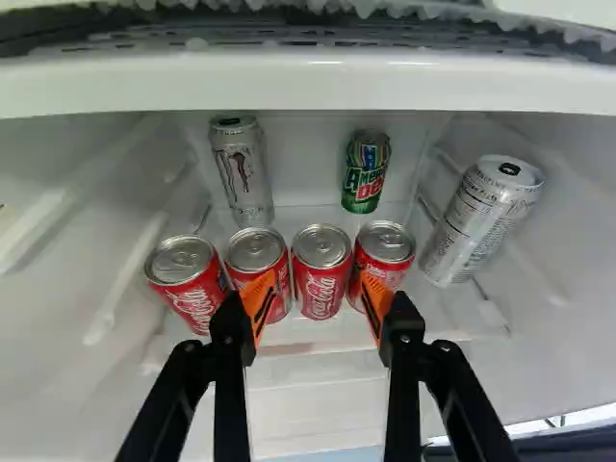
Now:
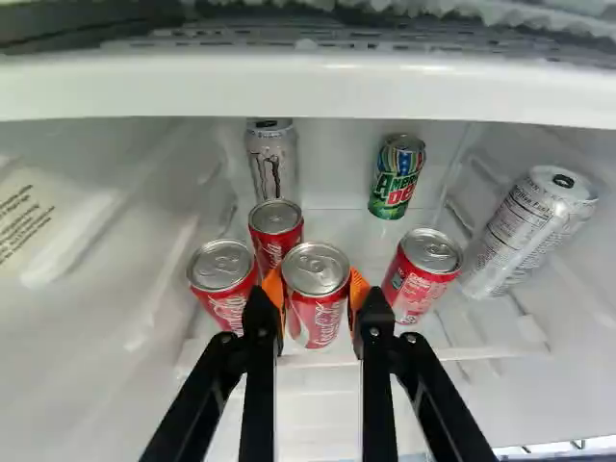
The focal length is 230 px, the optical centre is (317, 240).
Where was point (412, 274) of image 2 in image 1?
[368, 265]
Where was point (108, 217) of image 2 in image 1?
[60, 214]
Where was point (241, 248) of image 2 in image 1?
[200, 243]
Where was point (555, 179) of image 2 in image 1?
[502, 167]
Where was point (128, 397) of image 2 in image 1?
[90, 390]
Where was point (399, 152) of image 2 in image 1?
[364, 147]
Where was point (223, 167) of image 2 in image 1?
[194, 166]
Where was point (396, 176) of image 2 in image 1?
[362, 171]
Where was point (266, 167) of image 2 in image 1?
[231, 165]
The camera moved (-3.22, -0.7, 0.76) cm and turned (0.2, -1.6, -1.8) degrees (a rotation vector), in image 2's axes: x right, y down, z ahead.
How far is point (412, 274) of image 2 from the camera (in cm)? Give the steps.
In image 1: (368, 265)
Lens distortion: small
Without the rotation = (368, 265) rotated by (-0.2, 1.6, 1.8) degrees = (374, 268)
Parallax in x = 374 - 412 = -38 px
Pixels from centre = 374 - 317 = 57 px
Depth = (focal length × move right - pixels from centre × move ahead) / parallax = (230 × (-3.22) - 57 × 0.76) / (-38) = (-740.6 - 43.32) / (-38) = -783.92 / (-38) = 20.6 cm
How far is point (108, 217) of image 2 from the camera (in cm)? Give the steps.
In image 1: (60, 214)
Lens distortion: too large to triangulate
Depth by eye ≈ 14.6 cm
